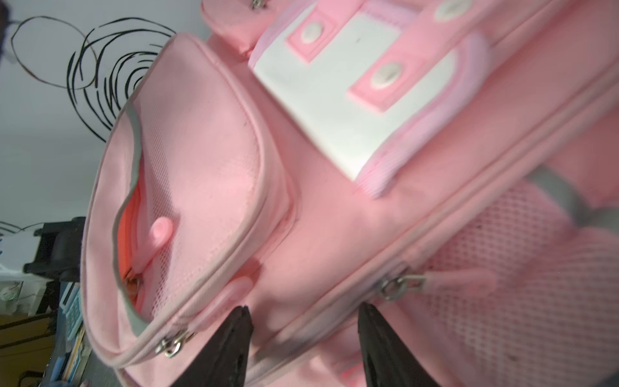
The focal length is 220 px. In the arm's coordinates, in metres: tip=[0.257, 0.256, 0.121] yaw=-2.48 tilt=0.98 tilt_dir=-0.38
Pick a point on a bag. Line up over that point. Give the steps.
Bag: at (243, 208)
Spot straight below the gripper: (299, 315)
Offset right in the image ≈ -0.006 m
Offset up in the image ≈ 0.040 m
Image right, in the arm's axes = (cos(yaw), sin(yaw)) = (cos(-2.48), sin(-2.48)) = (-0.789, -0.614)
Image up, in the arm's axes = (-sin(yaw), cos(yaw)) = (0.614, -0.789)
Move = offset right × image right + offset up × image up = -0.006 × (-0.789, -0.614) + 0.040 × (0.614, -0.789) = (0.029, -0.028) m
Target = tip + move = (0.257, 0.256) + (0.029, -0.028) = (0.286, 0.228) m
Distance to move = √(0.029² + (-0.028)²) = 0.040 m
Lined up before moving (within 0.02 m)? 0.040 ≥ 0.02, so no
